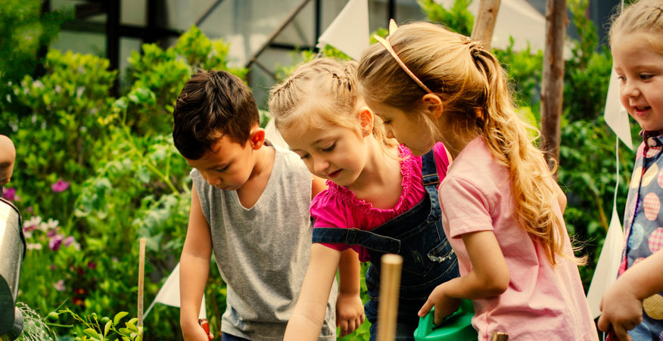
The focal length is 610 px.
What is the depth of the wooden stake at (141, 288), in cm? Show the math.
Edges: (143, 238), (139, 334)
True size ≈ 20.6 cm
Size in pixels = sqrt((143 - 139)^2 + (334 - 238)^2) = 96 px
Distance = focal length * true size / size in pixels = 610 * 20.6 / 96 = 130.9 cm
